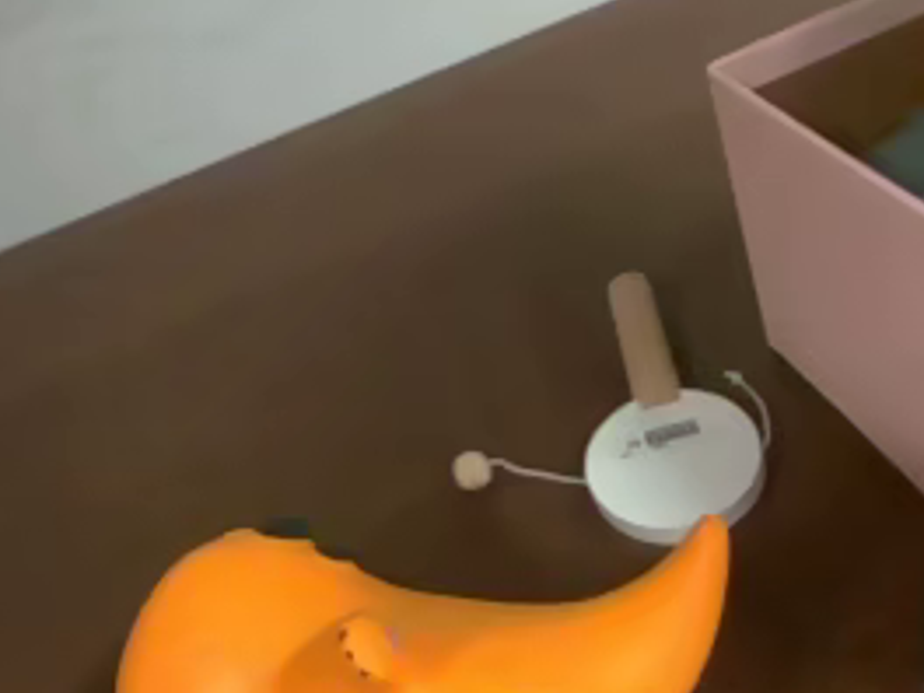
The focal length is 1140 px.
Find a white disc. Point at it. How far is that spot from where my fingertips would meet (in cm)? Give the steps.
Where the fingertips would meet: at (385, 596), depth: about 9.5 cm
White disc: at (677, 453), depth: about 32.4 cm
Forward = object depth - fingertip depth = 32.4 - 9.5 = 22.9 cm
Right of the fingertips: about 8.1 cm
Down from the fingertips: about 4.0 cm
Distance = sqrt(forward^2 + right^2 + down^2) = sqrt(22.9^2 + 8.1^2 + 4.0^2) = 24.6 cm
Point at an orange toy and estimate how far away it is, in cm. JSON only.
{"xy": [316, 680], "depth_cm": 23.6}
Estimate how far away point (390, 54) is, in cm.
63.0
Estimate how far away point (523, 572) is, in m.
0.32
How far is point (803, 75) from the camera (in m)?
0.32
